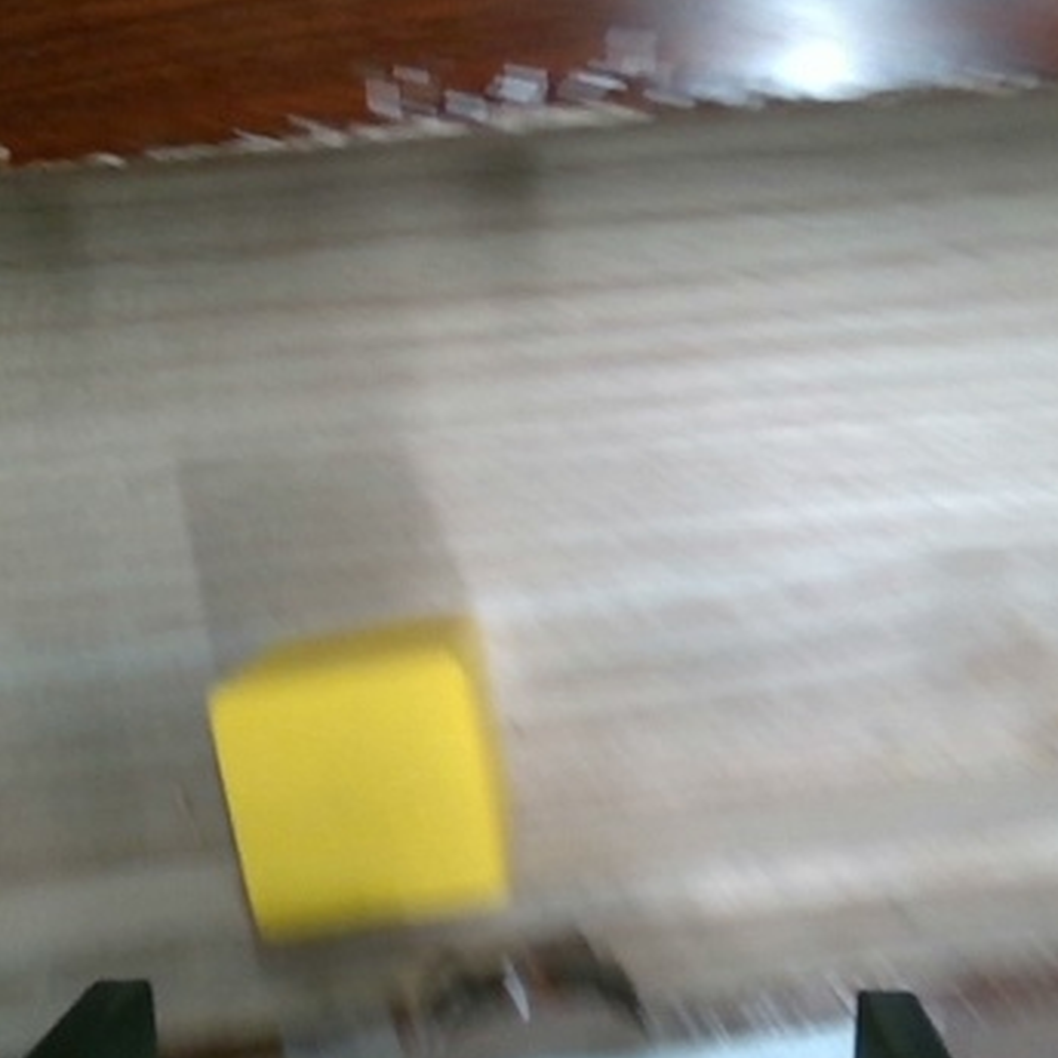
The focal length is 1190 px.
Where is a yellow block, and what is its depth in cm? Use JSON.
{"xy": [358, 751], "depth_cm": 22.0}
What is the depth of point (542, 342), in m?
0.26
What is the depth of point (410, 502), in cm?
26.3
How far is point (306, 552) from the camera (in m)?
0.26
